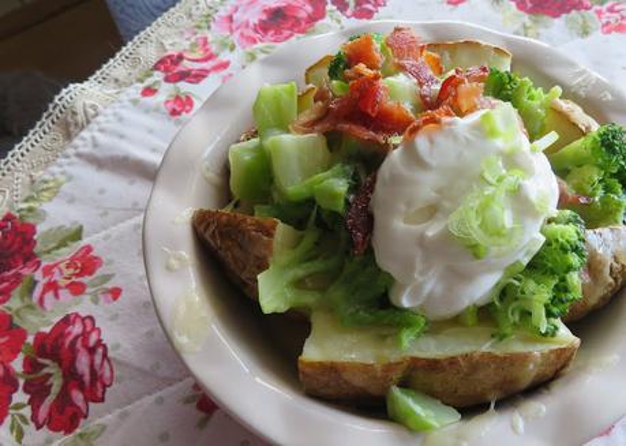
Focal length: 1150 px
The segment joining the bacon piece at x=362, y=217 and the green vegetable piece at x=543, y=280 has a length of 0.063 m.
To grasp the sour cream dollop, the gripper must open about 0.055 m.
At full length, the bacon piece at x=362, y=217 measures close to 0.026 m.
